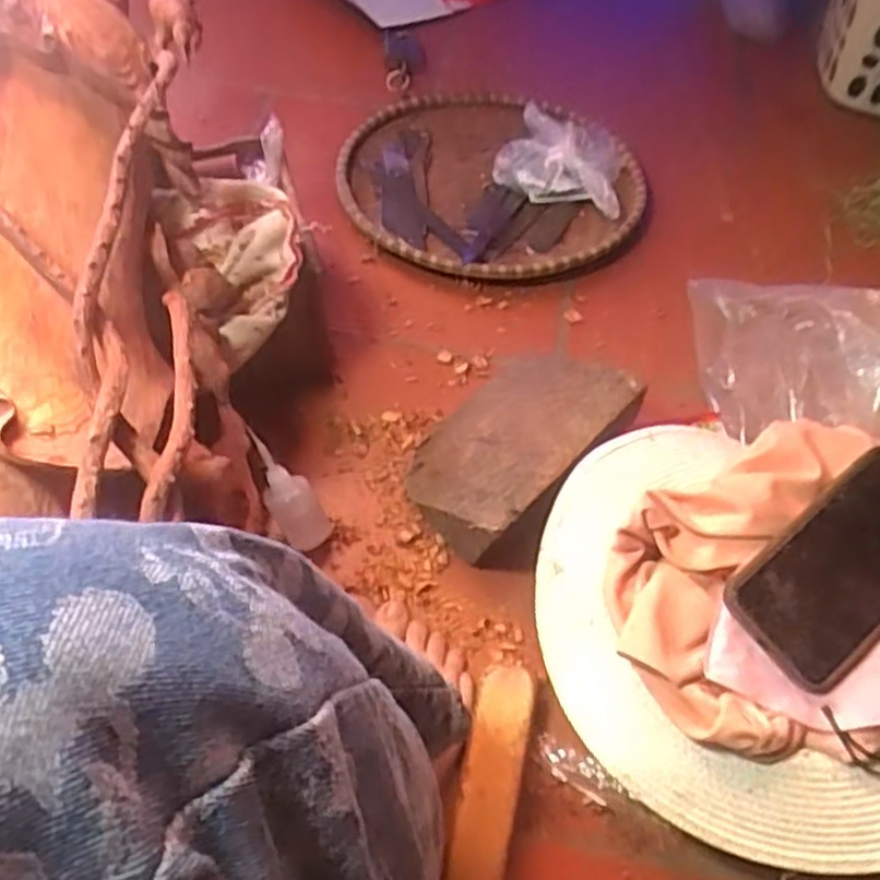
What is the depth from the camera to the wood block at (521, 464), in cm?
68.1
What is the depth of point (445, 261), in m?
0.909
